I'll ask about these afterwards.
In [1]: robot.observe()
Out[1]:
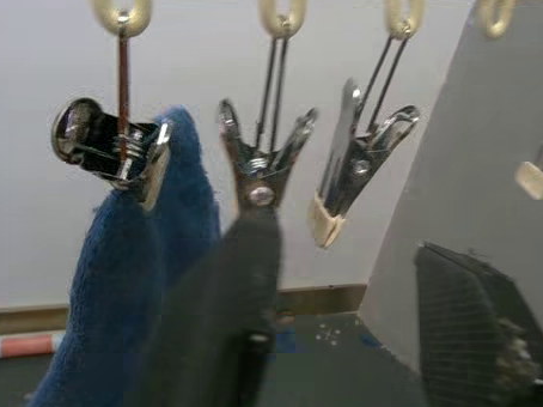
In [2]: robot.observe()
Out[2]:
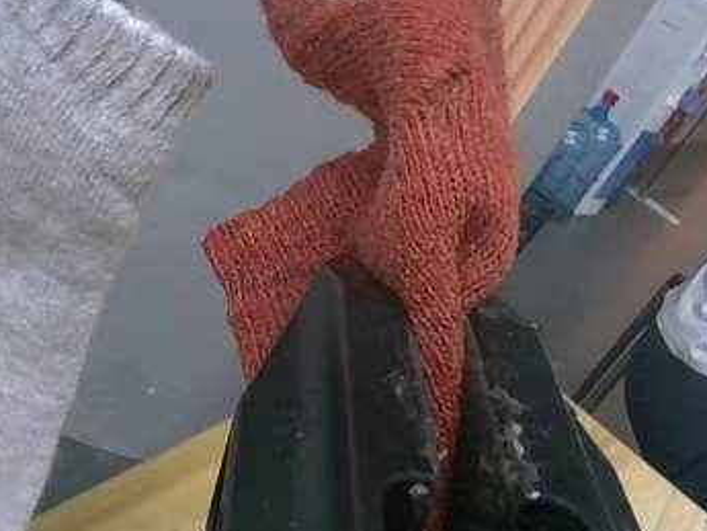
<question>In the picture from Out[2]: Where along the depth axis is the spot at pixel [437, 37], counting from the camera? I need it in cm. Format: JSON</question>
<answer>{"estimate_cm": 7.9}</answer>
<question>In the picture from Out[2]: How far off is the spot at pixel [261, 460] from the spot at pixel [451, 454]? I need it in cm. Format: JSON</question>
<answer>{"estimate_cm": 1.8}</answer>
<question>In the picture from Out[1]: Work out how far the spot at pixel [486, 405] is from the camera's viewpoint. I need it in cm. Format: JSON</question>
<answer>{"estimate_cm": 6.4}</answer>
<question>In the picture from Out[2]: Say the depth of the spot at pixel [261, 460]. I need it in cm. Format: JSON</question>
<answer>{"estimate_cm": 6.2}</answer>
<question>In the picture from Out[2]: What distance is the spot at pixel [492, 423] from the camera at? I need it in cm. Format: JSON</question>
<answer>{"estimate_cm": 6.6}</answer>
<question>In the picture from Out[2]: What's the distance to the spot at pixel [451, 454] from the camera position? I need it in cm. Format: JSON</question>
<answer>{"estimate_cm": 7.0}</answer>
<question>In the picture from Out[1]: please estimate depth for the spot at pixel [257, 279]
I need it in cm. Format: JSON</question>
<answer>{"estimate_cm": 7.7}</answer>
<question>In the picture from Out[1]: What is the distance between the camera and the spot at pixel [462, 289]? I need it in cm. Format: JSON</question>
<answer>{"estimate_cm": 8.3}</answer>
